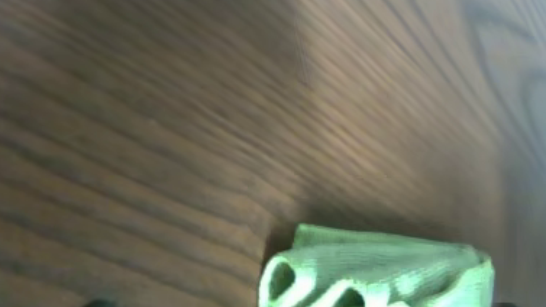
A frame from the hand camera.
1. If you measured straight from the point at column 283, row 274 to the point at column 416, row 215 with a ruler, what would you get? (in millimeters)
About 113 millimeters
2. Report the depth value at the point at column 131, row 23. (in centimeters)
About 16.8 centimeters
